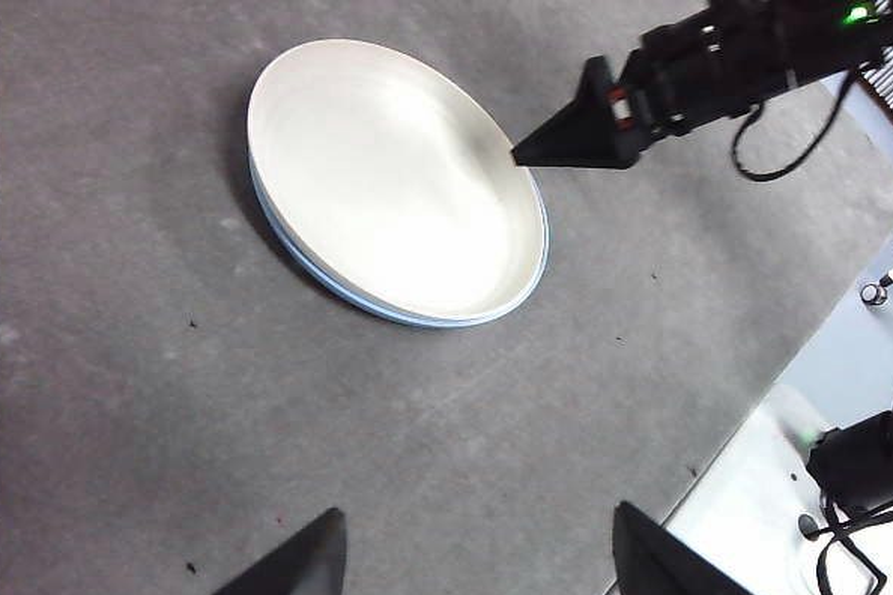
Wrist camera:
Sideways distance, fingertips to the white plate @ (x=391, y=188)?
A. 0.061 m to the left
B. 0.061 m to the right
A.
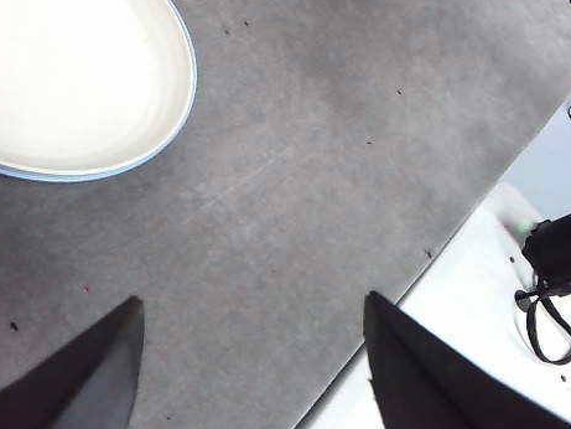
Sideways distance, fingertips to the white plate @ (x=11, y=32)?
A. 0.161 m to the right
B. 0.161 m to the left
B.
